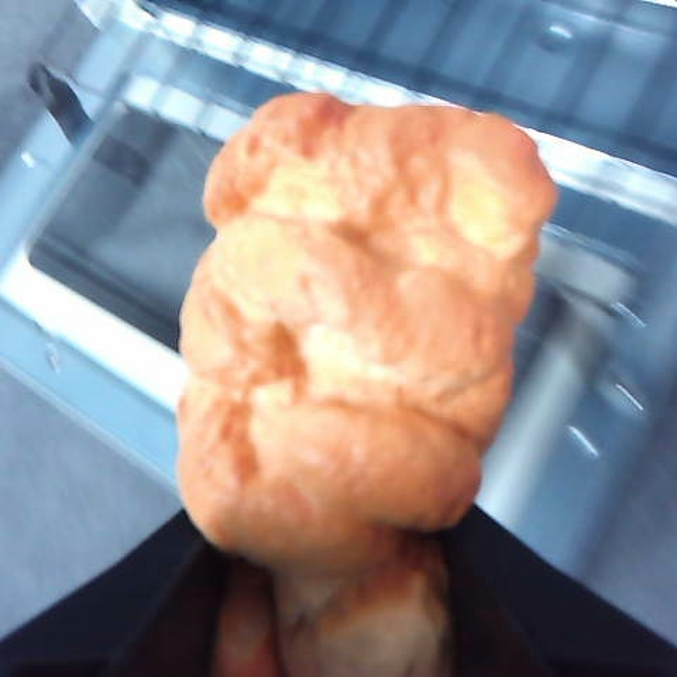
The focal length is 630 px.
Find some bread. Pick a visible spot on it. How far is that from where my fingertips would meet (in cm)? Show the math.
Where the fingertips would meet: pixel (332, 489), depth: about 12.3 cm
Bread: pixel (351, 323), depth: about 8.3 cm
Ahead = object depth - fingertip depth = 8.3 - 12.3 = -4.0 cm
Right of the fingertips: about 0.2 cm
Down from the fingertips: about -3.1 cm
Total distance = sqrt(ahead^2 + right^2 + down^2) = sqrt((-4.0)^2 + 0.2^2 + (-3.1)^2) = 5.1 cm
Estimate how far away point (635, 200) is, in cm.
21.8
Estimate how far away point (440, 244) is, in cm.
8.8
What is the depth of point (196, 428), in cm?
8.6
